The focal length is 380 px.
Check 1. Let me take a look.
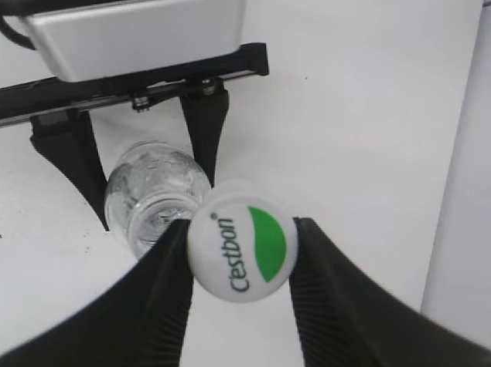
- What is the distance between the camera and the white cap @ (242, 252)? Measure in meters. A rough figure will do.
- 0.10 m
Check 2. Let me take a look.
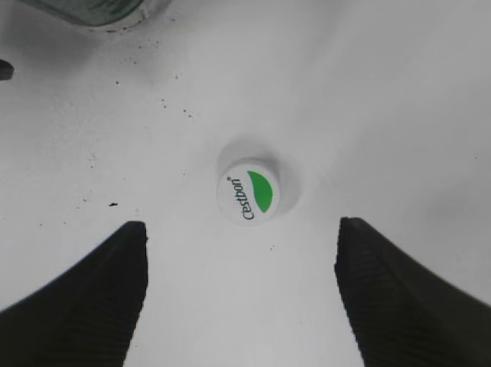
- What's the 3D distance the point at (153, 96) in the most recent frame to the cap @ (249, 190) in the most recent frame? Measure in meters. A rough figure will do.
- 0.07 m
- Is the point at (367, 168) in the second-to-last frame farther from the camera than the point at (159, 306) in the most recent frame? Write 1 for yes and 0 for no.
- 1
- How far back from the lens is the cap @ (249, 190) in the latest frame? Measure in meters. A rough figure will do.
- 0.18 m
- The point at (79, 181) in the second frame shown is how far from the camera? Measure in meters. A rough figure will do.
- 0.19 m
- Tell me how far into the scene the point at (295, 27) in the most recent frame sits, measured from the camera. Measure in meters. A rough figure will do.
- 0.17 m
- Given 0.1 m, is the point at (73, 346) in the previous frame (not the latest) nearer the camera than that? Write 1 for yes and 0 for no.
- 1
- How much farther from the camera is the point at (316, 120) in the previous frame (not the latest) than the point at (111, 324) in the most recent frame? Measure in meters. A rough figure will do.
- 0.25 m
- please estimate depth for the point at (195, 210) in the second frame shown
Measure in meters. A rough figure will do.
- 0.19 m
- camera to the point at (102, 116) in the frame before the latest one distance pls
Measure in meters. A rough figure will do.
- 0.29 m
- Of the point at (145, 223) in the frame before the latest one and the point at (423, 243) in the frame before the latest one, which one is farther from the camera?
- the point at (423, 243) in the frame before the latest one
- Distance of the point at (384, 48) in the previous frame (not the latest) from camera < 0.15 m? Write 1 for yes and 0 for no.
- 0
